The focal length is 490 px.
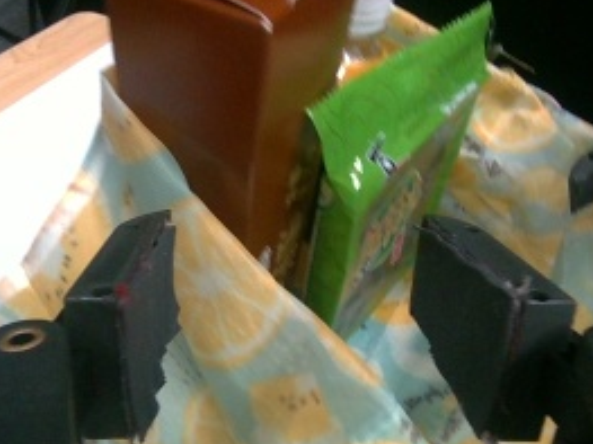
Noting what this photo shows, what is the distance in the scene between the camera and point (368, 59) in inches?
7.82

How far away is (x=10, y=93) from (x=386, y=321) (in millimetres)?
353

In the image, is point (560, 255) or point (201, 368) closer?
point (201, 368)

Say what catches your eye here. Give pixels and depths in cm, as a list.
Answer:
- green packet (393, 176): 18.1 cm
- brown carton (224, 89): 11.8 cm

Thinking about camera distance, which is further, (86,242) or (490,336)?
(86,242)

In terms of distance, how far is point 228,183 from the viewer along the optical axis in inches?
5.43

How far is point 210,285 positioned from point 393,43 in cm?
13.8

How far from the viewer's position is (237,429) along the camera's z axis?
0.478 ft

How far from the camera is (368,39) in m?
0.19

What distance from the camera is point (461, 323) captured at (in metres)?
0.09

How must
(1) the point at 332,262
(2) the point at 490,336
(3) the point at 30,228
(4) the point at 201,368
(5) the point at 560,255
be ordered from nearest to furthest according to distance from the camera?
(2) the point at 490,336 < (4) the point at 201,368 < (1) the point at 332,262 < (5) the point at 560,255 < (3) the point at 30,228

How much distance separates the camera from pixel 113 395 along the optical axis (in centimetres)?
6.9

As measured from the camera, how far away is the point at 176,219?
5.51 inches

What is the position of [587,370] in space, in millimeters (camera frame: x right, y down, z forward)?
(37, 19, 65)

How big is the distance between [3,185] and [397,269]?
253mm

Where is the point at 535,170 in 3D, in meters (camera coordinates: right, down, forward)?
(0.120, -0.026, 0.259)

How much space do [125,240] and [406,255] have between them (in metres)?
0.22

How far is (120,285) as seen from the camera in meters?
0.07
